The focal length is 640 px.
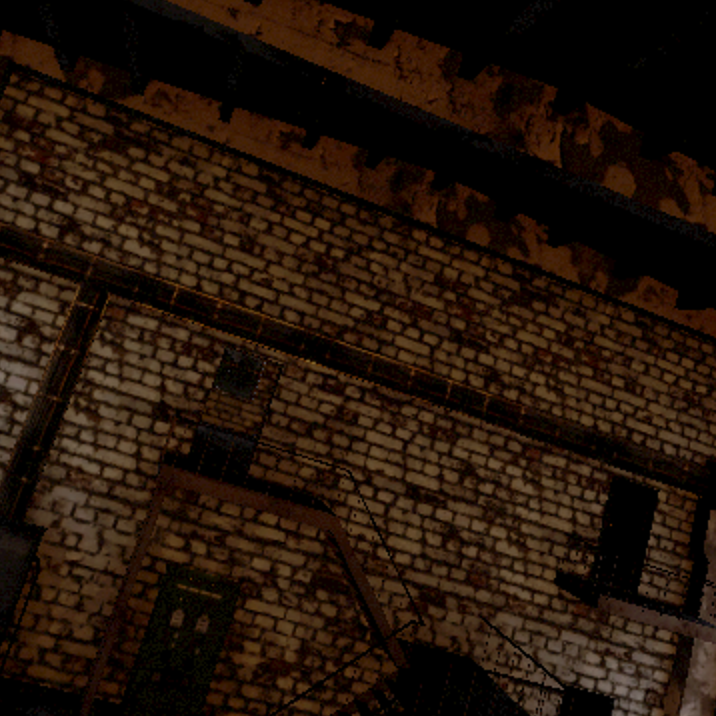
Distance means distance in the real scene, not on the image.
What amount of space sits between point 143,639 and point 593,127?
36.9 feet

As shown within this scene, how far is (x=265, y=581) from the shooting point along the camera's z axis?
493 inches

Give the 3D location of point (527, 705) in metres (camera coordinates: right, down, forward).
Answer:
(3.30, 6.84, 14.09)

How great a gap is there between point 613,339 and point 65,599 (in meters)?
12.2

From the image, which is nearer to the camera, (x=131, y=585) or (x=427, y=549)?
(x=131, y=585)

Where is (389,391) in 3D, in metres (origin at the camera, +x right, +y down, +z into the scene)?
(0.58, 0.61, 13.23)

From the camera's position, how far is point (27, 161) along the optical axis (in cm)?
1115

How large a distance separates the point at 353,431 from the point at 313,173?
17.0 ft

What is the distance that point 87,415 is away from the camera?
37.9 feet

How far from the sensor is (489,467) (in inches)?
546

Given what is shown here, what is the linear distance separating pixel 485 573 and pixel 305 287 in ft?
22.5

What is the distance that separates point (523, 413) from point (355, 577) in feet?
16.5

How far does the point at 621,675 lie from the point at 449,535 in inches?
190

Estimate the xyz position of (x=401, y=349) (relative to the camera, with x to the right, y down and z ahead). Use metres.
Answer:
(0.83, -0.24, 13.31)

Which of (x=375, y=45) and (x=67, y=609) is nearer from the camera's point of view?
(x=375, y=45)

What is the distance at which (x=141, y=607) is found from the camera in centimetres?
1188

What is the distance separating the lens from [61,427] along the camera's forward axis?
1142 cm

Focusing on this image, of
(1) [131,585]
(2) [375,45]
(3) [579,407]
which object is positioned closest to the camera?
(2) [375,45]

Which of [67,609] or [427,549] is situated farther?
[427,549]

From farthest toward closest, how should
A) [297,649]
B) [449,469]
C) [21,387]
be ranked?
1. [449,469]
2. [297,649]
3. [21,387]

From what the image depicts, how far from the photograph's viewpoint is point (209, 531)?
12211 mm

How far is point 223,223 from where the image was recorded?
1222cm

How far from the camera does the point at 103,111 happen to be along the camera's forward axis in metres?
11.5
